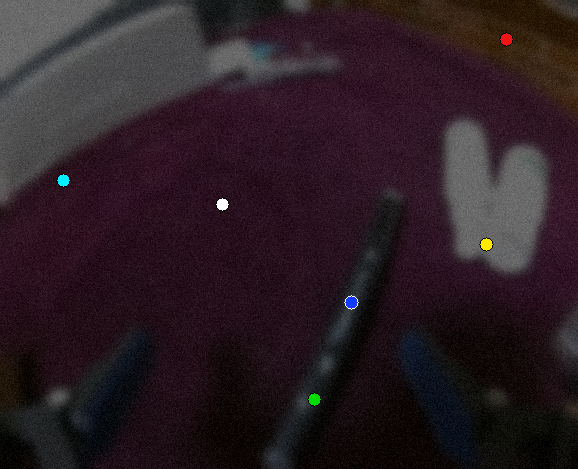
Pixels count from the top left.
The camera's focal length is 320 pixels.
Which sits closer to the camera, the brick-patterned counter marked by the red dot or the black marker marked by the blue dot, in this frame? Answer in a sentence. Depth-wise, of the brick-patterned counter marked by the red dot and the black marker marked by the blue dot, the nearer is the black marker.
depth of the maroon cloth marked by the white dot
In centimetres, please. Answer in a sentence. Looking through the camera, the maroon cloth marked by the white dot is about 20 centimetres away.
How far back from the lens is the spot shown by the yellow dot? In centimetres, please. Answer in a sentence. The camera is separated from the spot shown by the yellow dot by 14 centimetres.
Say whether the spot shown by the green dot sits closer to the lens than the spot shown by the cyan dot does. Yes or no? Yes
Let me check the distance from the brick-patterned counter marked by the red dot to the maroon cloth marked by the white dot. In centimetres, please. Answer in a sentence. The distance separating the brick-patterned counter marked by the red dot and the maroon cloth marked by the white dot is roughly 88 centimetres.
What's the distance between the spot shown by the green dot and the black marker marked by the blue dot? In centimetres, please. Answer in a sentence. The distance separating the spot shown by the green dot and the black marker marked by the blue dot is roughly 5 centimetres.
